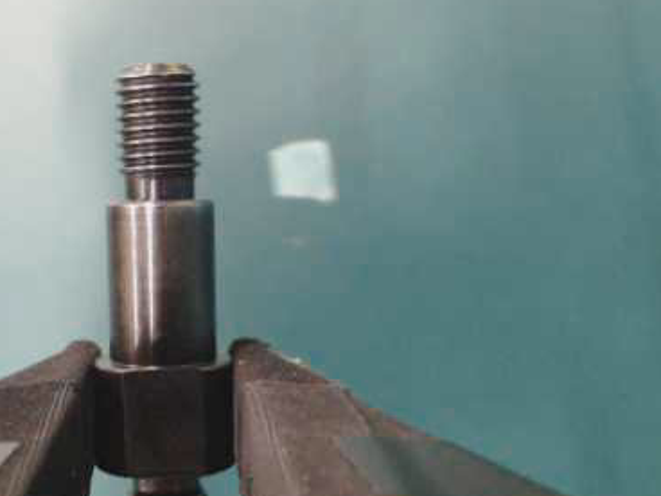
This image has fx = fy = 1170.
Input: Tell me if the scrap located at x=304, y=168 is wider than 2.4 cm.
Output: No.
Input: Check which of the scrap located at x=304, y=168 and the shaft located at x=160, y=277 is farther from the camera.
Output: The scrap.
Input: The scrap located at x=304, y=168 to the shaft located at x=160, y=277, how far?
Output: 0.102 m.
